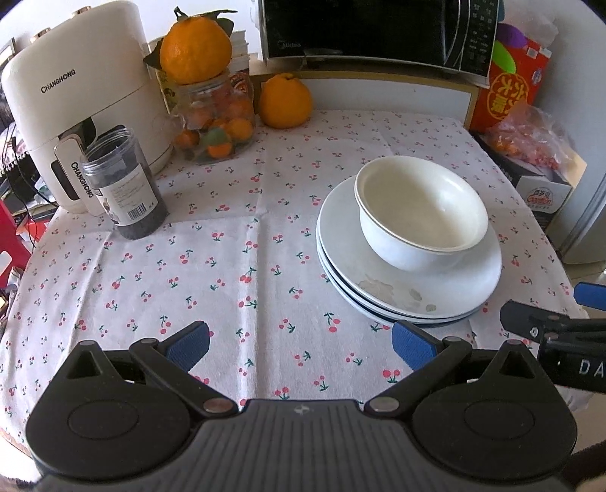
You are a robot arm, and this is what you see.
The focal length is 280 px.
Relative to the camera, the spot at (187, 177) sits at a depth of 37.1 centimeters.
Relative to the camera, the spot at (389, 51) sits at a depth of 39.4 centimeters.
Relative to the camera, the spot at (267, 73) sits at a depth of 46.8 centimeters.
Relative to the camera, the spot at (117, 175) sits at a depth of 24.0 centimeters.
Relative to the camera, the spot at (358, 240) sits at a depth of 24.8 centimeters.
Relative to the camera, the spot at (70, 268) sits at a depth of 28.2 centimeters.
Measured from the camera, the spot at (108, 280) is 26.8 centimeters away.
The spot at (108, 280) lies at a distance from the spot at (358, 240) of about 27.5 centimeters.
